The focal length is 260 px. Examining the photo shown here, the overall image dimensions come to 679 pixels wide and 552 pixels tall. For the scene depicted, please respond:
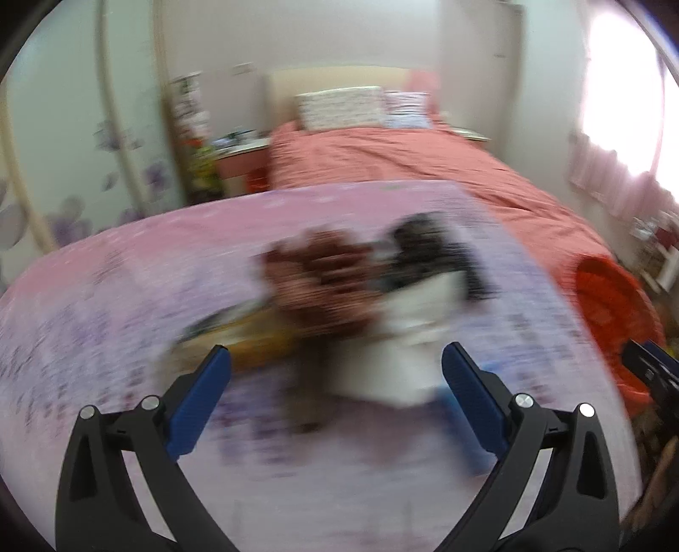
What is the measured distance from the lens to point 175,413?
6.1 cm

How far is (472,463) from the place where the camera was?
11.8 cm

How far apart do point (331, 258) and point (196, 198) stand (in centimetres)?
216.0

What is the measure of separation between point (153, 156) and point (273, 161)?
0.876m

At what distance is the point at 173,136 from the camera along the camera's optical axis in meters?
1.497

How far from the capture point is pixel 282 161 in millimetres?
1226

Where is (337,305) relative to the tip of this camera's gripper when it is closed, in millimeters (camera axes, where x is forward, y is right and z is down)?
(15, 0, -19)

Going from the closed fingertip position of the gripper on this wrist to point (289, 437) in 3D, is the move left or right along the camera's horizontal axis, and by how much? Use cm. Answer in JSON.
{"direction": "left", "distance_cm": 3.1}

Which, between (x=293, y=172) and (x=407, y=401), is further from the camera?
(x=293, y=172)

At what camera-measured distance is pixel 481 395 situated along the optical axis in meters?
0.073

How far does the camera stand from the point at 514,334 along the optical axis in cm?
18.6

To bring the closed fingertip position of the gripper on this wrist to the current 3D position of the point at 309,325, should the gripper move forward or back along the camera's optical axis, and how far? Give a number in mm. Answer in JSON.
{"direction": "forward", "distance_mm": 25}

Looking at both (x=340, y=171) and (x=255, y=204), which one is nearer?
(x=255, y=204)

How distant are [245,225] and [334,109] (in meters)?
1.670

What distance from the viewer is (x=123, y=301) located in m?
0.227

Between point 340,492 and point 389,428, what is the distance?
2.04 inches

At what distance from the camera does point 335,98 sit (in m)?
1.543

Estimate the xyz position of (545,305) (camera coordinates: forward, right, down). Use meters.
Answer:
(0.204, 0.213, 0.028)

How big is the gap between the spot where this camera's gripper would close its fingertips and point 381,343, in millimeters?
36

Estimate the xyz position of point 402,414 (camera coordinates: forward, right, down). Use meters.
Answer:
(0.150, 0.041, 0.089)

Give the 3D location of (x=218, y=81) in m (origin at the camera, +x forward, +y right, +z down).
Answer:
(1.380, -0.893, -1.459)

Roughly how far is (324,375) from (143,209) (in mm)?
1573

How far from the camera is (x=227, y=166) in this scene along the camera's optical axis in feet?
5.224

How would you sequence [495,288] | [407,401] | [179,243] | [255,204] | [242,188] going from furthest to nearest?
1. [242,188]
2. [255,204]
3. [179,243]
4. [495,288]
5. [407,401]

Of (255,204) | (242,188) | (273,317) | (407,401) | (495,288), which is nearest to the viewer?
(407,401)

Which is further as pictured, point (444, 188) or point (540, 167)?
point (540, 167)

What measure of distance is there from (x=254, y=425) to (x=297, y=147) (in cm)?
144.1
